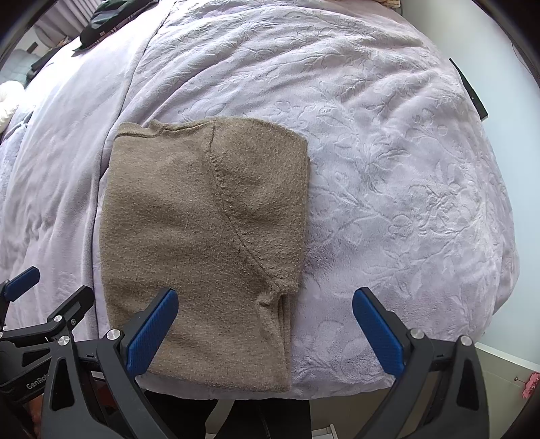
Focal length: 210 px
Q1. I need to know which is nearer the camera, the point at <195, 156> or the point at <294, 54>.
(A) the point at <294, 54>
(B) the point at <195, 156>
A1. (B) the point at <195, 156>

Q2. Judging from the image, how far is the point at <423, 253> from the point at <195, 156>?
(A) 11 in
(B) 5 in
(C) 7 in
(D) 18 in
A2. (A) 11 in

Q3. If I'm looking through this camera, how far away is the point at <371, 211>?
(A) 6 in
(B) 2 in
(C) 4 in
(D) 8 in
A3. (D) 8 in

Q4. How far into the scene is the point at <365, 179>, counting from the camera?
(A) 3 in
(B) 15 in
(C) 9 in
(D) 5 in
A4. (C) 9 in

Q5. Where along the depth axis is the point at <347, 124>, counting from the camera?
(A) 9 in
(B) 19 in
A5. (A) 9 in

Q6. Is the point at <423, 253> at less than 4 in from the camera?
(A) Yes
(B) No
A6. (B) No

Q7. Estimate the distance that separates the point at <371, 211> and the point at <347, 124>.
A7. 5 in

